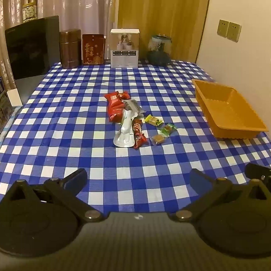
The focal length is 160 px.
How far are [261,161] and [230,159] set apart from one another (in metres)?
0.128

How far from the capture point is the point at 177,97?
0.548 metres

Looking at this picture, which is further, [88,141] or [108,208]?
[88,141]

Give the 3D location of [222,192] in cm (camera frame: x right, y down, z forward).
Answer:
(4.9, 3.2, 7.4)

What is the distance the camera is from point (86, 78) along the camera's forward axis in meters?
0.607

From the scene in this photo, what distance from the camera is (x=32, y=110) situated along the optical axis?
432 mm

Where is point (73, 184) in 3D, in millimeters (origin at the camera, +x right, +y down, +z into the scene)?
(-46, 36, 104)

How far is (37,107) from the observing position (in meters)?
0.443

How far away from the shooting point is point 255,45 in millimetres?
401

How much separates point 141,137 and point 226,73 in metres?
0.595

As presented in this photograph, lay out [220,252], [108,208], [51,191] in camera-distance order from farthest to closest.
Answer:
[108,208], [51,191], [220,252]

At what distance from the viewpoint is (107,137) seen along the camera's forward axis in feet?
1.260

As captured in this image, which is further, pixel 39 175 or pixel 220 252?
pixel 39 175

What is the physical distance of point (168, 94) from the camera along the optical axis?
56.0 centimetres

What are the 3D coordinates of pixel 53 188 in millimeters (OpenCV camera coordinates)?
(-48, 31, 78)

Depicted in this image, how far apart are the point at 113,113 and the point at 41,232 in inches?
15.00

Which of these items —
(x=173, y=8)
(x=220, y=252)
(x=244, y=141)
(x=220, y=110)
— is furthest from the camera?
(x=173, y=8)

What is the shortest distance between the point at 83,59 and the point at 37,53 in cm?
38.3

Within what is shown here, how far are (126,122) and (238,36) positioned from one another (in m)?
0.645

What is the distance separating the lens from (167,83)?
2.054 feet

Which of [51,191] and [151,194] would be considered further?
[151,194]

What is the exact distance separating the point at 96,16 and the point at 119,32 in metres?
1.022

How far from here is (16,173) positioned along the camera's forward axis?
272 mm
